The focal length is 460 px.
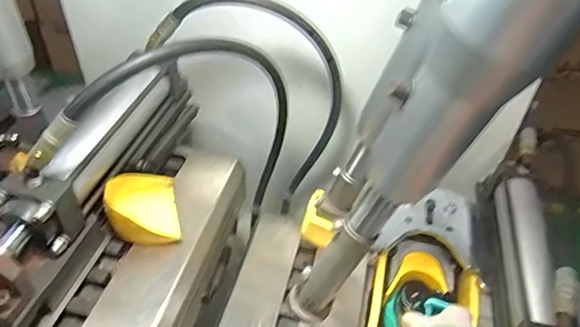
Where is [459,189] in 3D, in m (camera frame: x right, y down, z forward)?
(0.294, 0.046, 0.795)

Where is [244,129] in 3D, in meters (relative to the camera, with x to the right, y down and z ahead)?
(-0.085, -0.063, 0.844)

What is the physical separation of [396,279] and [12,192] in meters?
0.520

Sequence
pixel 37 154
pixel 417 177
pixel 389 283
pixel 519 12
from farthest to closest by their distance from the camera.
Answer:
1. pixel 389 283
2. pixel 37 154
3. pixel 417 177
4. pixel 519 12

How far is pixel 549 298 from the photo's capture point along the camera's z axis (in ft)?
1.697

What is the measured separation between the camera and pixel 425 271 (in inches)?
28.08

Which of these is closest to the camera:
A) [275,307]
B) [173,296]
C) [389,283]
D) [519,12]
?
[519,12]

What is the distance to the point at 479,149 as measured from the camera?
756mm

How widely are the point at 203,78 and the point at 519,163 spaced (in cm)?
51.9

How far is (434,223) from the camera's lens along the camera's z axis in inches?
28.45

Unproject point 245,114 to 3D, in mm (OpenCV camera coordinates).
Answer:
(-80, -89, 835)

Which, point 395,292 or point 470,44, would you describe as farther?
point 395,292

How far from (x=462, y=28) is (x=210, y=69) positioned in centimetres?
56.6

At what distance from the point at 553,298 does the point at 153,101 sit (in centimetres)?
55.6

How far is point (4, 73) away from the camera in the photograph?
0.548 m

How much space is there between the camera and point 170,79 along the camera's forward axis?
0.681m

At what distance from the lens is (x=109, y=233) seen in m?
0.555

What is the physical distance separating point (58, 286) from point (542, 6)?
20.04 inches

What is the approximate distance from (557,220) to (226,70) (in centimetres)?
145.9

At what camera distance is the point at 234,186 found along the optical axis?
2.123ft

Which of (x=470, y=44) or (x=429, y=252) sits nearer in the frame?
(x=470, y=44)

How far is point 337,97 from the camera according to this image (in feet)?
2.266

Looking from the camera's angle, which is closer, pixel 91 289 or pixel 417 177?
pixel 417 177
